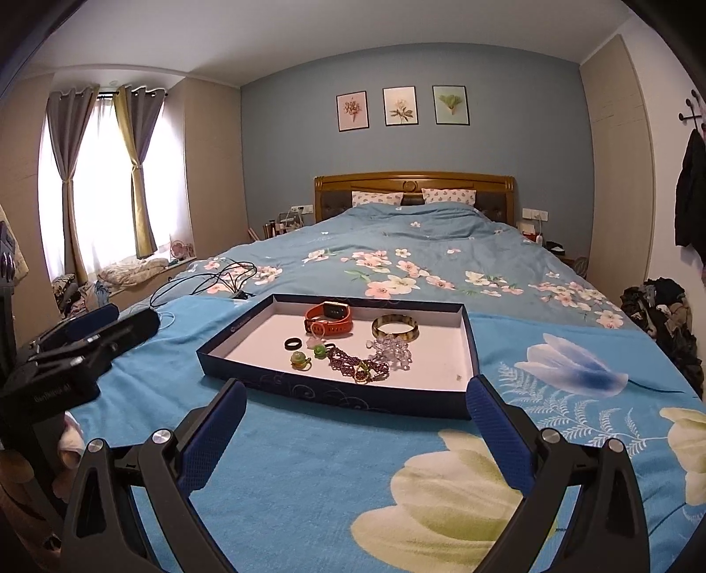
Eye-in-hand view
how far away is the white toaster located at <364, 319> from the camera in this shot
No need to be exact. can't see any white toaster
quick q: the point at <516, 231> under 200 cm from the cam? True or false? true
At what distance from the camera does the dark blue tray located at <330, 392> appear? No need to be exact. 23 cm
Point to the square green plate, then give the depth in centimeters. not in frame
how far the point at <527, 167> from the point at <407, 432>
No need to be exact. 246 cm
